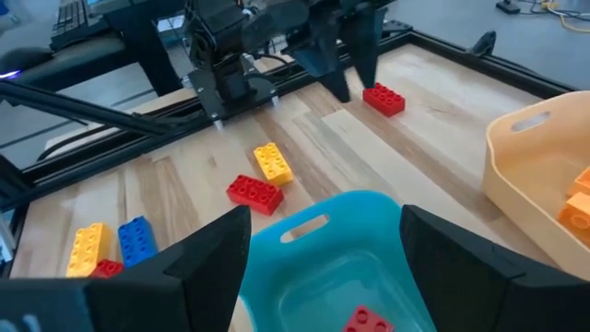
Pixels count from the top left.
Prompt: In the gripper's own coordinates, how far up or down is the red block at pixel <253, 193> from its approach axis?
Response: down 10.0 centimeters

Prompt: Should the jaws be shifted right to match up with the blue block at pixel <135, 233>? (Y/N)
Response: N

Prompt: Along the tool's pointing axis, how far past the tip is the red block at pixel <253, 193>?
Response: about 23.0 centimeters

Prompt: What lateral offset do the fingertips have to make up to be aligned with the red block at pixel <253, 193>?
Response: left 6.6 centimeters

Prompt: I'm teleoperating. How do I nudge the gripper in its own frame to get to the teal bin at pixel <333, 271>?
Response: right 2.2 centimeters / down 13.9 centimeters / forward 13.7 centimeters

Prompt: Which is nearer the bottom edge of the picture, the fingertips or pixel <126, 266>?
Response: pixel <126, 266>

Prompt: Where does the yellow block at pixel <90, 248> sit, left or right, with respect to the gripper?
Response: left

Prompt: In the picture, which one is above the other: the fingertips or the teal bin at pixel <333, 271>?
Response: the fingertips

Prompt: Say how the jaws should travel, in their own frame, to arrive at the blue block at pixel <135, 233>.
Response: left 19.9 centimeters / down 13.7 centimeters / forward 19.7 centimeters

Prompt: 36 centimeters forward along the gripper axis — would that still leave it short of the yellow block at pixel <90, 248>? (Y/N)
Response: N

